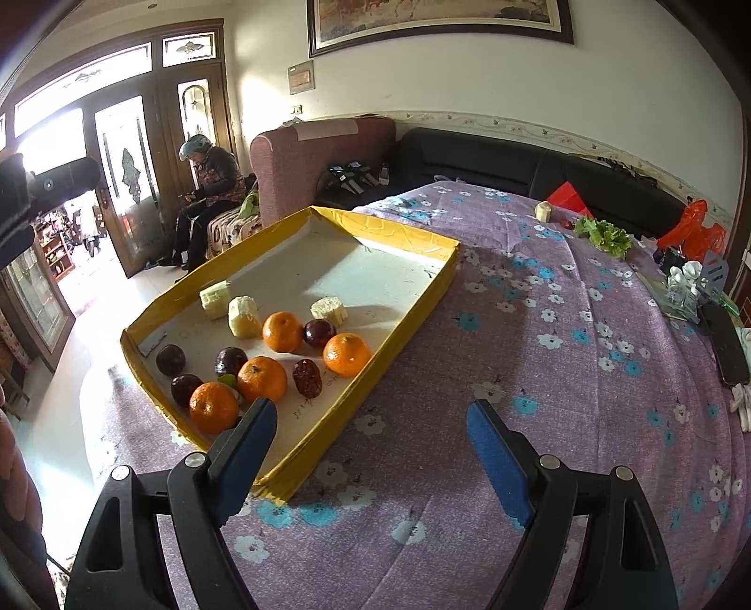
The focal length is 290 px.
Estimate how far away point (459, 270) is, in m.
0.335
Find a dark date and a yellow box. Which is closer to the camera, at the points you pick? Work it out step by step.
Dark date: pixel (306, 373), depth ~ 20.1 cm
Yellow box: pixel (389, 272), depth ~ 32.8 cm
Comparison: 20.1 < 32.8
Closer: dark date
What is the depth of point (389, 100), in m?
1.501
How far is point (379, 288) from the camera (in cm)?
30.5
